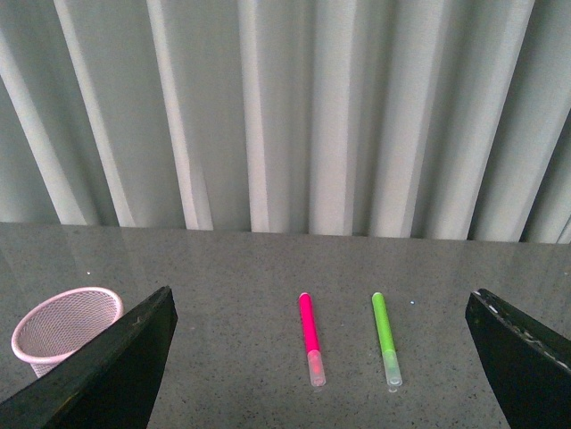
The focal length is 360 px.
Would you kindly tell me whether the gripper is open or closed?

Open

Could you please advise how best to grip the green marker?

Gently, across its narrow width

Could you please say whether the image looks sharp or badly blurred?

Fairly sharp

Which way, and how far, should the hand shift sideways to be centered on the green marker at column 384, row 334? Answer in a sentence.

The lateral shift required before the jaws line up with the green marker at column 384, row 334 is 0.109 metres right.

how far to the pink pen at column 311, row 334 from the fingertips
Answer in a sentence.

The pink pen at column 311, row 334 sits 0.345 metres from the gripper's fingertips.

